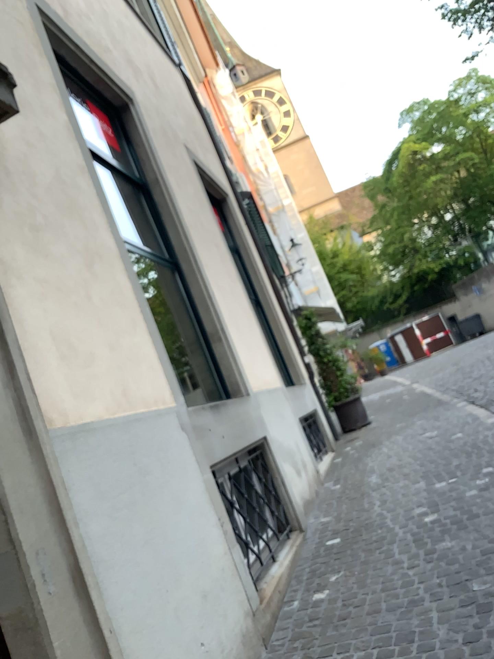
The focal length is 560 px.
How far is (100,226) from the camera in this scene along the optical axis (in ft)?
11.1

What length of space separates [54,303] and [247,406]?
7.84 ft

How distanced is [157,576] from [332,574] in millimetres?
1662

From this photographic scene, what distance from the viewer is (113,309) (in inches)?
122

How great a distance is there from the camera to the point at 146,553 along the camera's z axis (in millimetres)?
2385

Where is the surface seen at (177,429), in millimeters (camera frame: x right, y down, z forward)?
(-402, 583, 3184)

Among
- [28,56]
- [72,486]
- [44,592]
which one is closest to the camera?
[44,592]

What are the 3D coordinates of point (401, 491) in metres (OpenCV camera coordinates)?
(1.30, 1.38, 4.71)

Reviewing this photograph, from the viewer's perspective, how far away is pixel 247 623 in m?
3.01

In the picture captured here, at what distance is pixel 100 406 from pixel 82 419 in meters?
0.18

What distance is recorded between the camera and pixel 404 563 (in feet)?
11.0

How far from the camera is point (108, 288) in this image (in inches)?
124

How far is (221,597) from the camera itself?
2848 millimetres

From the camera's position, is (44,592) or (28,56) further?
(28,56)

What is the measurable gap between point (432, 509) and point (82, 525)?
285cm

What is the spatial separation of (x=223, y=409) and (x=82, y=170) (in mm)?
1974

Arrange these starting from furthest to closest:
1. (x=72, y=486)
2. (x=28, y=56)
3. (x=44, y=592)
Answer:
1. (x=28, y=56)
2. (x=72, y=486)
3. (x=44, y=592)

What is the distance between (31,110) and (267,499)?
10.5 ft

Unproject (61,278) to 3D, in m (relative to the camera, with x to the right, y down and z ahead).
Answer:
(-0.90, -0.24, 2.70)

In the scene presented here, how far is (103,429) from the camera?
2.47m

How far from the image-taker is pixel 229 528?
338cm
